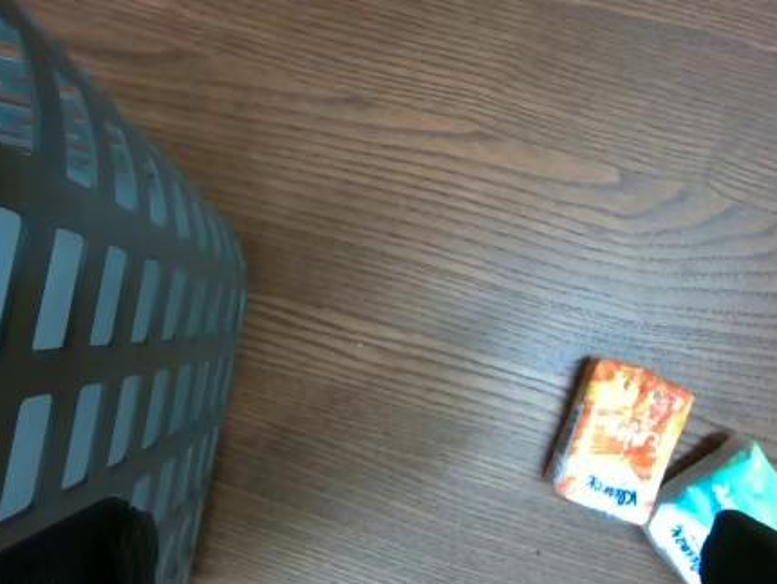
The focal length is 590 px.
**How much left-right adjustment before the fingers are lined up with the orange pack? Roughly is fine.**
right by 0.11m

**Please estimate how far the orange pack lies ahead of the gripper tips along its pointing axis. Roughly is fine.**
about 0.19m

